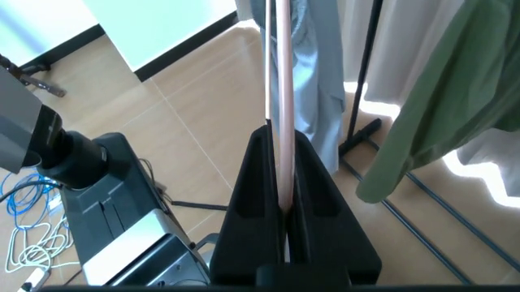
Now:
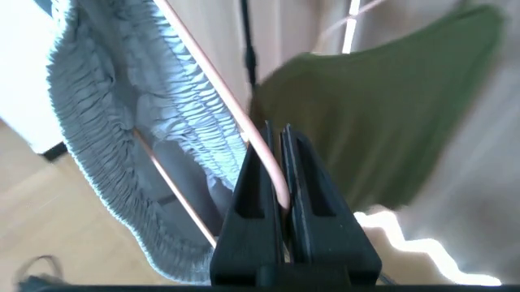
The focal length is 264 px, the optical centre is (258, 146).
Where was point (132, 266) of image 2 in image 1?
[214, 177]
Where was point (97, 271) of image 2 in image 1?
[181, 178]
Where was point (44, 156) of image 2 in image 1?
[136, 74]
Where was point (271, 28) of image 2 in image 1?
out of view
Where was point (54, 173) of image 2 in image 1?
[144, 91]
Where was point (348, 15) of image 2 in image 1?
out of view
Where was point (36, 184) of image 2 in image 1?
[130, 99]
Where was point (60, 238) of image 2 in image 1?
[151, 147]
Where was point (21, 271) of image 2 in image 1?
hidden
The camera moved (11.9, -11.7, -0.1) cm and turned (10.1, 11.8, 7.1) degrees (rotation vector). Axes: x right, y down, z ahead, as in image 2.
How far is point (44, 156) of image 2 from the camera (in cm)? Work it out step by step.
In image 1: (136, 74)
Lens distortion: small
Without the rotation = (136, 74) rotated by (-10.1, -11.8, -7.1) degrees = (61, 137)
Parallax in y = 137 - 156 = -19 px
Pixels from centre = 137 - 146 = -9 px
Depth = (focal length * move down - pixels from centre * move ahead) / parallax = (264 * (-11.7) - (-9) * (-0.1)) / (-19) = (-3088.8 - 0.9) / (-19) = -3089.7 / (-19) = 162.6 cm
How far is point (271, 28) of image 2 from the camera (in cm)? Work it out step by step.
In image 1: out of view, so can't triangulate
Depth ≈ 69.4 cm
